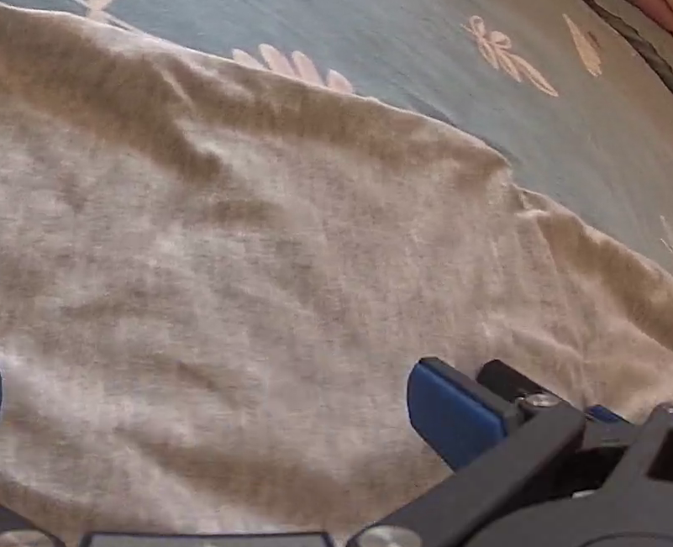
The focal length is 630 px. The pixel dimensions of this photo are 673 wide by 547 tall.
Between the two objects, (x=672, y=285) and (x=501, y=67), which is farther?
(x=501, y=67)

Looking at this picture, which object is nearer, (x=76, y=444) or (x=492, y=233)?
(x=76, y=444)

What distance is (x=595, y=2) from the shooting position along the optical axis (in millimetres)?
995

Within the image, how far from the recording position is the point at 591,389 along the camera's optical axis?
0.350m

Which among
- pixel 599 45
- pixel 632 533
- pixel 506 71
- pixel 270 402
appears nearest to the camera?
pixel 632 533

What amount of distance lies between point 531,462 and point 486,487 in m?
0.010

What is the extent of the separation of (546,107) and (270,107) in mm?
352

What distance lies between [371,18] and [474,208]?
164 millimetres

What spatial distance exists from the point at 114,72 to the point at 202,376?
0.401ft

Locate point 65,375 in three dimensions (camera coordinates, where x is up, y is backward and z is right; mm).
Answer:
(-32, -174, -80)

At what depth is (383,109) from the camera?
1.076 ft

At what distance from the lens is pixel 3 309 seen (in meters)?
0.170

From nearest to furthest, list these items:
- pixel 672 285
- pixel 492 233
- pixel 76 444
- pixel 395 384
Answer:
pixel 76 444, pixel 395 384, pixel 492 233, pixel 672 285

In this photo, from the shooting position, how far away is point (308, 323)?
24.5 cm

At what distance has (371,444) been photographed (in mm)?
232

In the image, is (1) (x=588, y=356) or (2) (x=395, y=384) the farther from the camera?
(1) (x=588, y=356)

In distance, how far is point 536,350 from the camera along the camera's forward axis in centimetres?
32.3

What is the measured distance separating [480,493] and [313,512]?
14.1cm

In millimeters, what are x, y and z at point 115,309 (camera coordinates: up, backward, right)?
(-12, -194, -71)

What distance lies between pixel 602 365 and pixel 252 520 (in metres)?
0.263

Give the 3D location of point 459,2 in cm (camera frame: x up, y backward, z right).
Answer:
(24.9, -54.6, 12.5)

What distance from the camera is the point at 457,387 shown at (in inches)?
5.12

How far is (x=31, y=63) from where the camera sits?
0.209m
